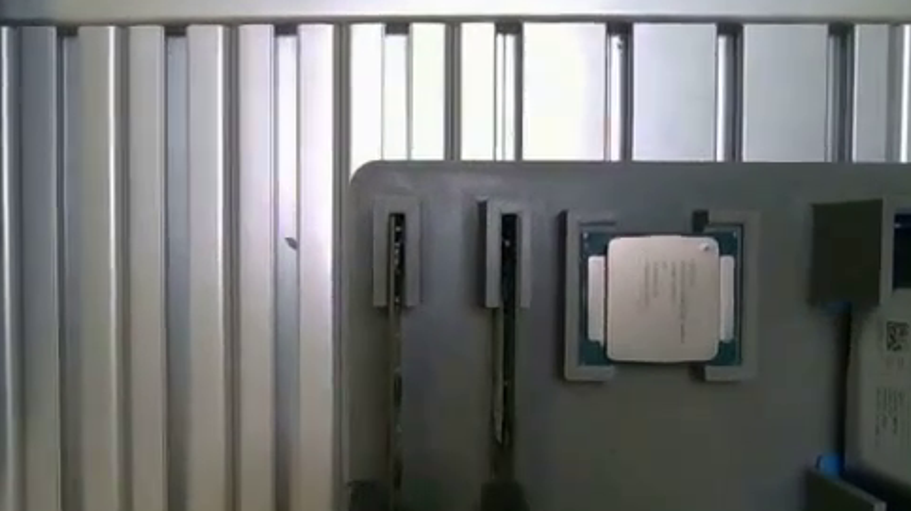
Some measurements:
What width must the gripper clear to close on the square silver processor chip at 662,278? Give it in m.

Probably around 0.038 meters.

